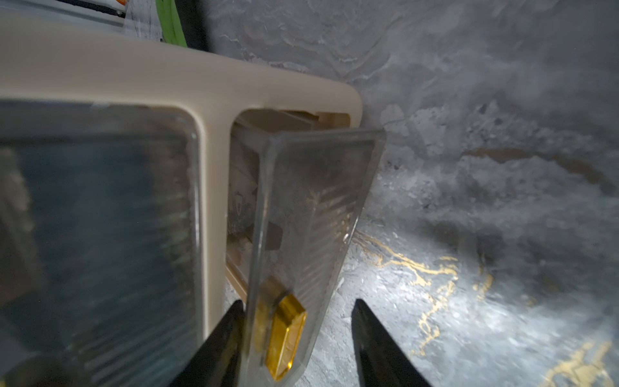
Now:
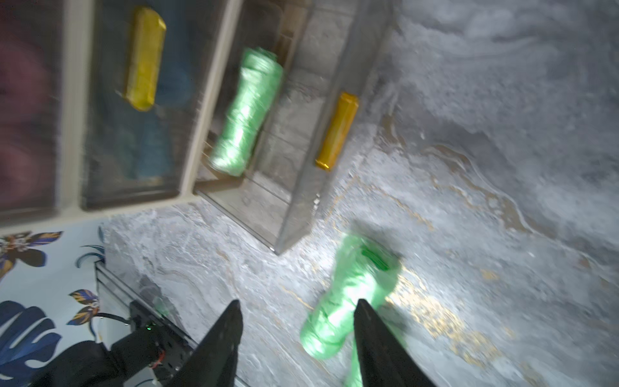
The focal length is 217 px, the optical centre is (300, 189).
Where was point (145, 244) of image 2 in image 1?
hidden
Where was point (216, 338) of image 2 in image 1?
on the gripper
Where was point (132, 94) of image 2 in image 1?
moved
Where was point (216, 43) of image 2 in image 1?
[202, 296]
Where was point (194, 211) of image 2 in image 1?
hidden
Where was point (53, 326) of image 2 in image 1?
out of view
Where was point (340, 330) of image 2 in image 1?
out of view
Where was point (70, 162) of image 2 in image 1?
out of view
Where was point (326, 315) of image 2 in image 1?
out of view
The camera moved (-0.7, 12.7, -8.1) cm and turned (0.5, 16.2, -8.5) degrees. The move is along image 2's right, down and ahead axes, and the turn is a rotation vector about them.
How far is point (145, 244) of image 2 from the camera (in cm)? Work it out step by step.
Match in image 1: hidden, so can't triangulate
Depth by eye ≈ 41.9 cm
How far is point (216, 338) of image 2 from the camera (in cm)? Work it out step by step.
Match in image 1: it moves with the camera, so can't triangulate
Depth by eye ≈ 7.1 cm
